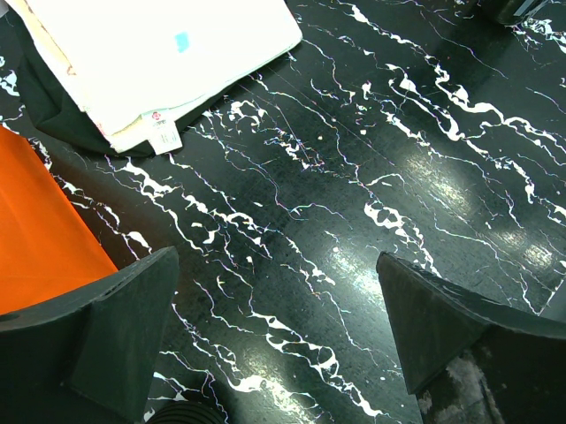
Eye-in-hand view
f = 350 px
What is the distance between the spot at x=102, y=388 and the spot at x=508, y=114, measured point to point (centimetres)? Roughly is fine. Number only. 45
Give me the range from the camera to the spot at x=488, y=64. [centimetres] Roughly is fine. Number only. 40
What is the Euclidean distance between the spot at x=488, y=64 and the spot at x=90, y=268 (centimetres)? Roughly is fine. Number only. 48
What's the length of the vector from the spot at x=245, y=61 to the spot at x=363, y=245 (centimetres)? Roughly is fine. Number only. 24
